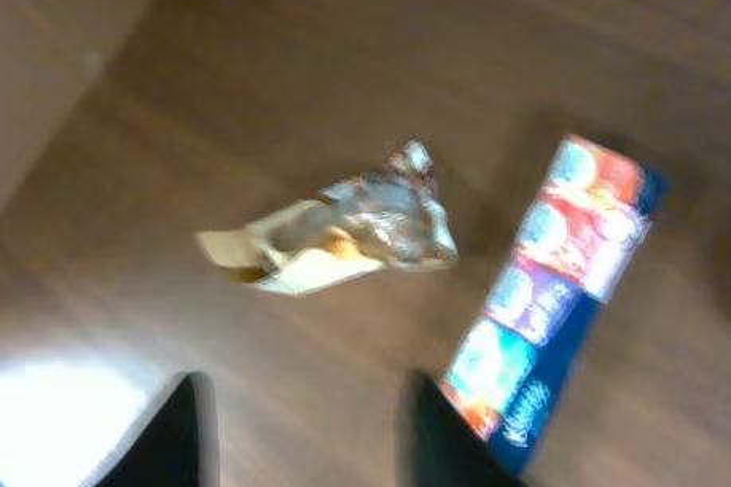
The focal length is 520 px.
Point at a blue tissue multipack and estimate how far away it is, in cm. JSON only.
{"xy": [547, 304], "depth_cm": 37.2}
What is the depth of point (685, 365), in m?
0.40
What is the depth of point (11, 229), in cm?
55.6
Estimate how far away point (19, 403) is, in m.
0.50
